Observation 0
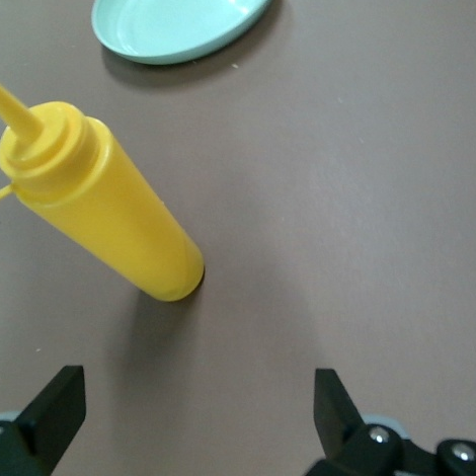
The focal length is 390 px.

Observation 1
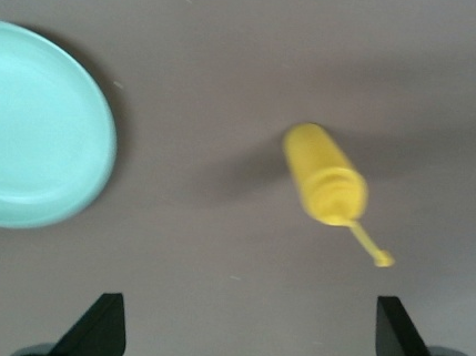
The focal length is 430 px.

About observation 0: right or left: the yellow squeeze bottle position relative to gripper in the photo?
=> left
